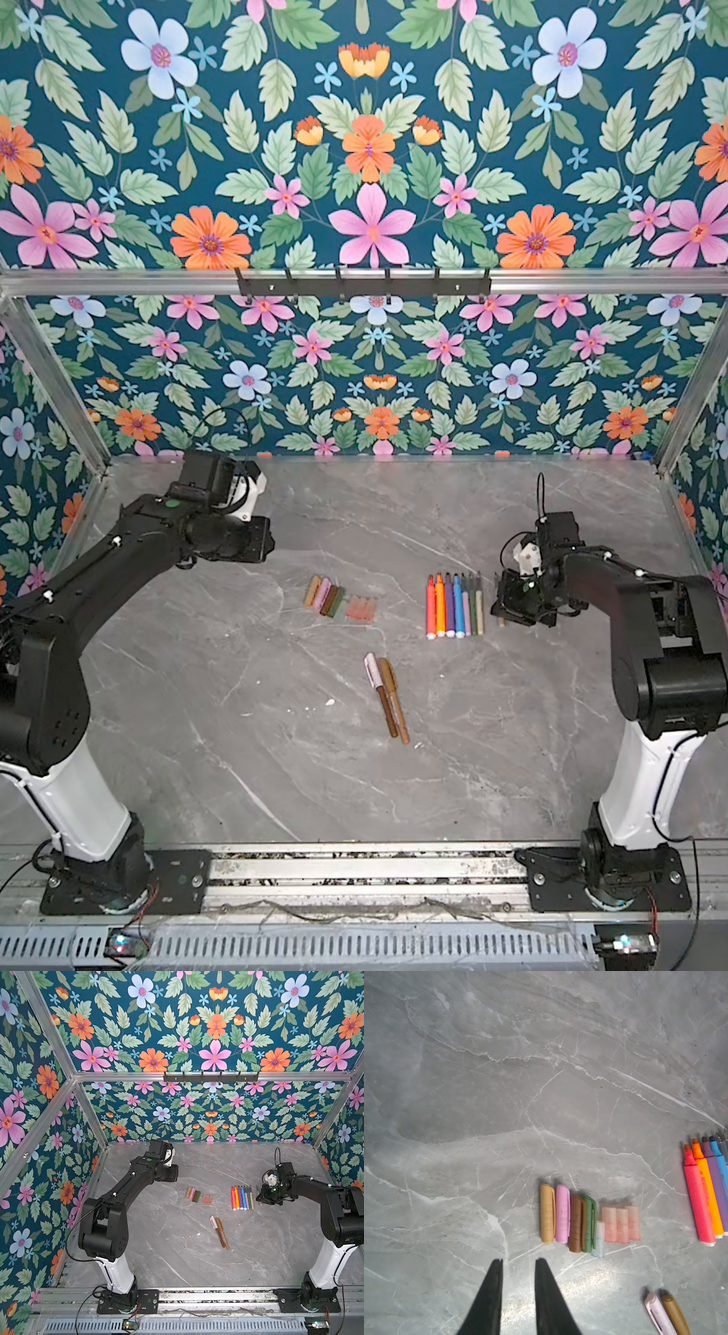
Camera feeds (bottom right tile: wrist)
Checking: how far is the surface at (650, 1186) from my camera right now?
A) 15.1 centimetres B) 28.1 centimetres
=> B)
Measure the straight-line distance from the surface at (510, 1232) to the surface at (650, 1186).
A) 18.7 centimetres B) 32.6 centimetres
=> A)
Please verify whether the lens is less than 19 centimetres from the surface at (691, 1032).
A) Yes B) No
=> B)
